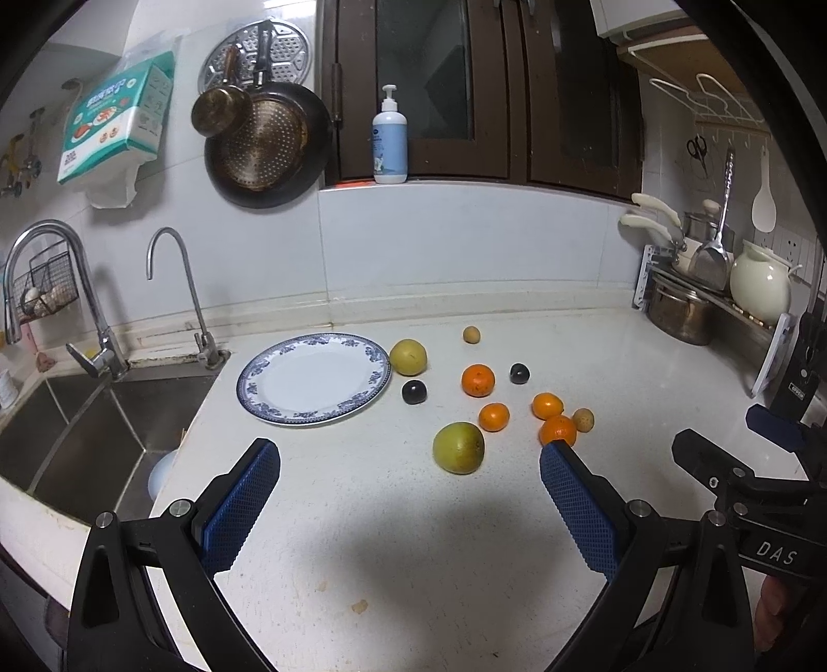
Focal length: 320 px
> Suppose a camera move to centre the faucet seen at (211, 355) is too small. Which side of centre will the faucet still be on, right or left?
left
> Is the claim 'the faucet is nearer the camera than the green fruit seen at (458, 444)' false?
yes
> Suppose the green fruit seen at (458, 444) and the faucet traded spots. Would the green fruit seen at (458, 444) then be nearer the camera than the faucet?
no
> For someone facing the camera, would it be right to tell them the green fruit seen at (458, 444) is on their left compared to the faucet?
yes
